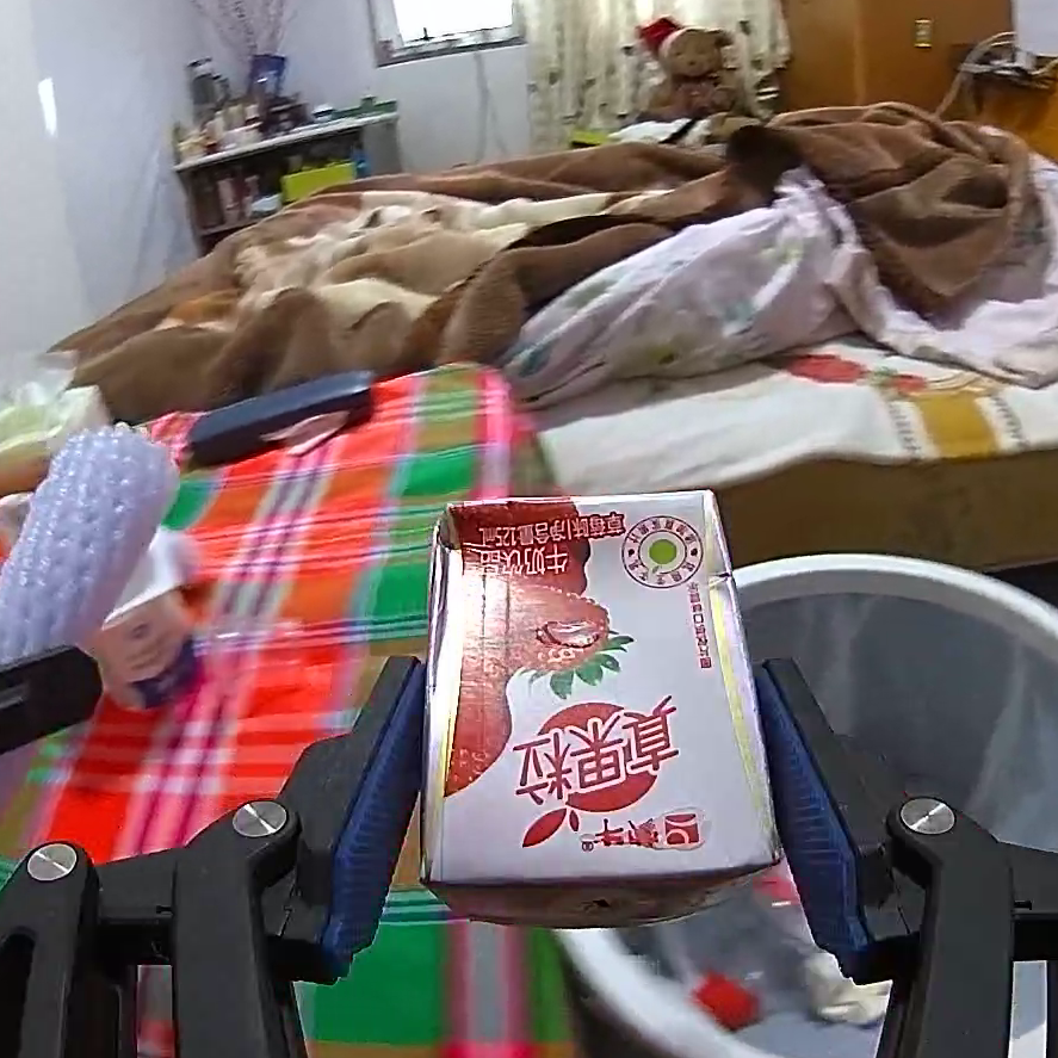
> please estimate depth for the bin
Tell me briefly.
The estimated depth of the bin from the camera is 27.6 cm.
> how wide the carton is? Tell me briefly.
Measured across, the carton comes to 4.9 cm.
